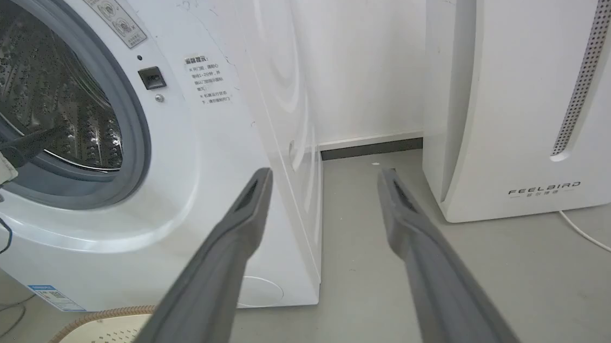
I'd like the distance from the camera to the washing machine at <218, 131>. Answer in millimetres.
293
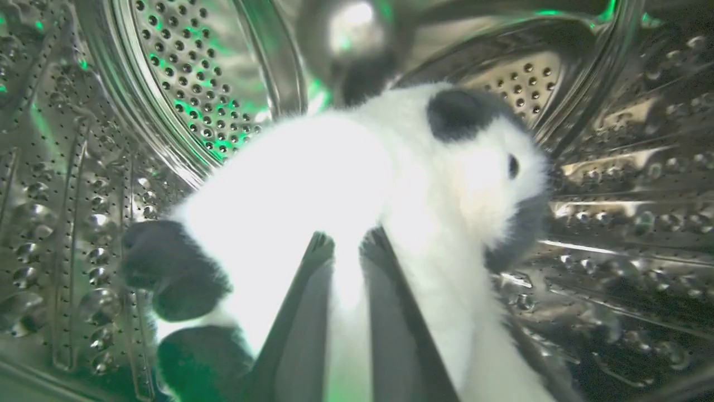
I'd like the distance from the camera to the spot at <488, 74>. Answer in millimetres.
301
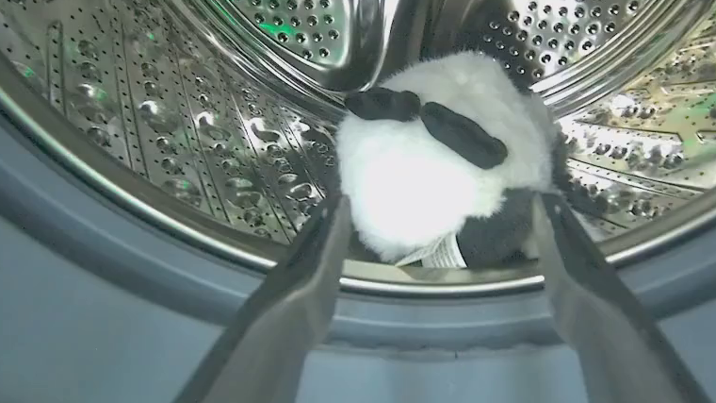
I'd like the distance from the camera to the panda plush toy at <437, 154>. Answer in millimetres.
246
